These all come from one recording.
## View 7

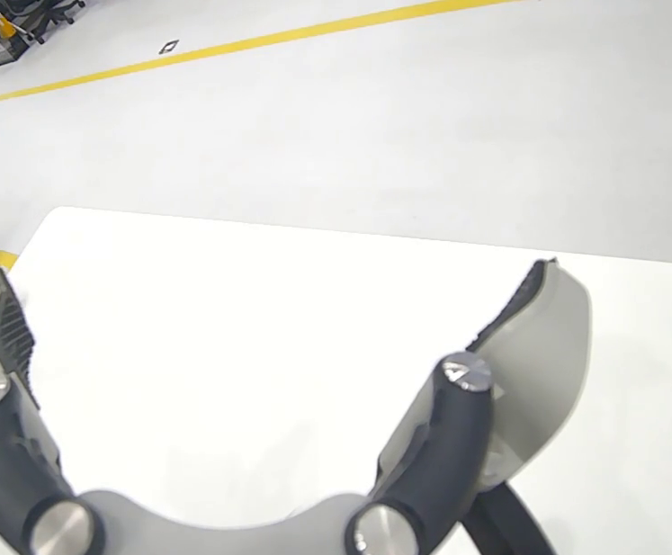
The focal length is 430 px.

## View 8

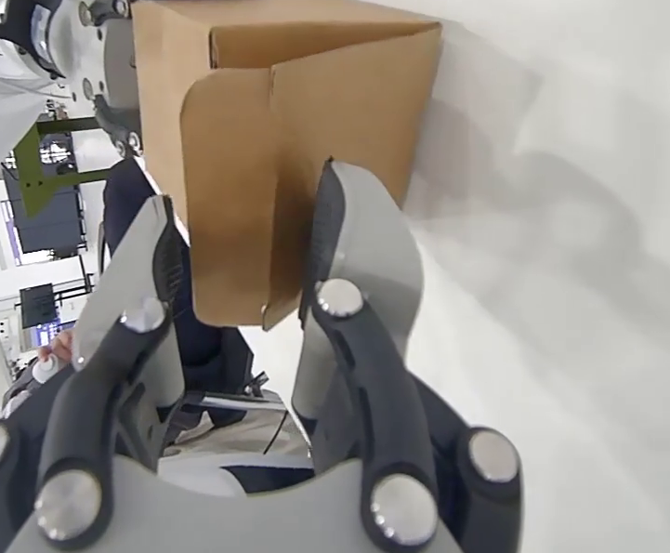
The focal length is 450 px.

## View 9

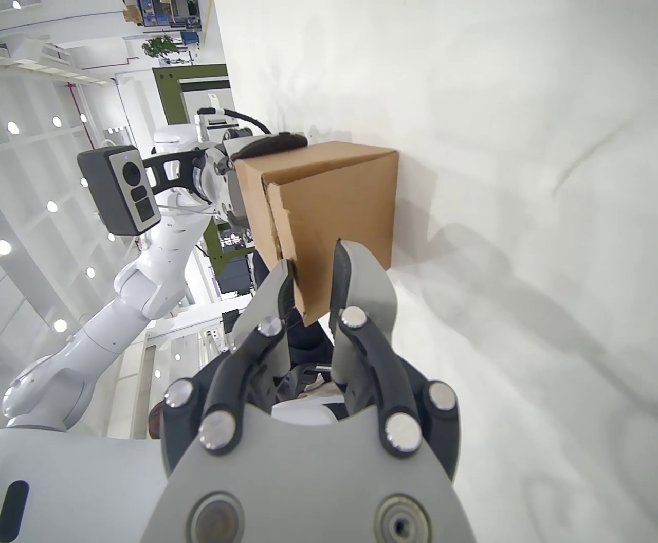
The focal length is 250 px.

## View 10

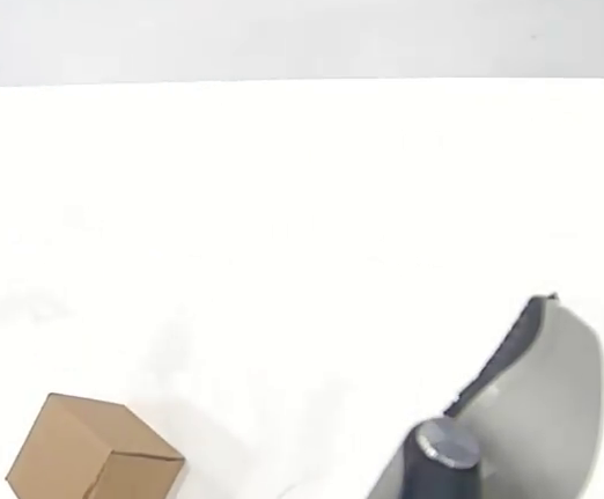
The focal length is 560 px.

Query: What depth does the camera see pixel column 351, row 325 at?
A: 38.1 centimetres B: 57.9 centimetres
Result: A: 38.1 centimetres
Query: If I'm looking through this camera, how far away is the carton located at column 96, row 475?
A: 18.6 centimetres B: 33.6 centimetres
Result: B: 33.6 centimetres
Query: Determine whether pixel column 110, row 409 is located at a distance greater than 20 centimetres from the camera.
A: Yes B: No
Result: A: Yes
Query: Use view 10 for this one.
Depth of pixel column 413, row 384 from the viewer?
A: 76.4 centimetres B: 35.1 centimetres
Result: B: 35.1 centimetres
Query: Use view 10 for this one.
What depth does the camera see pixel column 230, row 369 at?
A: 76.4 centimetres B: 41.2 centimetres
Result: B: 41.2 centimetres
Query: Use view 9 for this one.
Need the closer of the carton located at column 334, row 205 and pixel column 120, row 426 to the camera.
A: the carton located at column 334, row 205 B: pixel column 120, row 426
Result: A: the carton located at column 334, row 205
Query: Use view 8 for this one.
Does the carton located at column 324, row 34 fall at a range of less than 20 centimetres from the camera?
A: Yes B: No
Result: A: Yes
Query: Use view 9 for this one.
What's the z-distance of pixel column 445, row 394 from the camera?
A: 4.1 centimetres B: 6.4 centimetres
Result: B: 6.4 centimetres
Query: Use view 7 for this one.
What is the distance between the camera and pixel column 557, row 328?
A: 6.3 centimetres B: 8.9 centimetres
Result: B: 8.9 centimetres
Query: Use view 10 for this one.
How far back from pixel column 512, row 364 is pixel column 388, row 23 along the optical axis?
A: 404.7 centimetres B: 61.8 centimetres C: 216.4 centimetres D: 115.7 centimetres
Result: D: 115.7 centimetres
